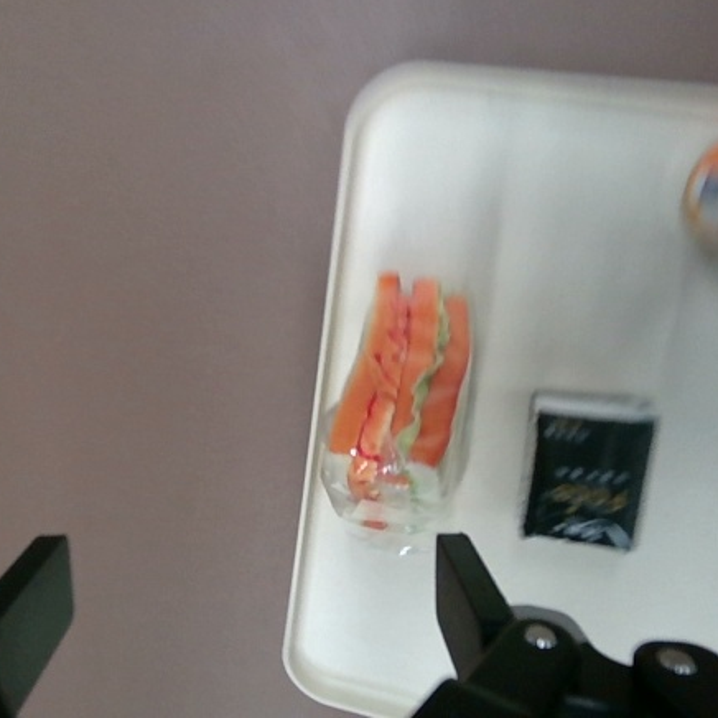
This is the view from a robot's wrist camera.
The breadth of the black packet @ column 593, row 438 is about 0.050 m.
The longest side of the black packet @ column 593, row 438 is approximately 0.072 m.
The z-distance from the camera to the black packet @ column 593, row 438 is 0.295 m.
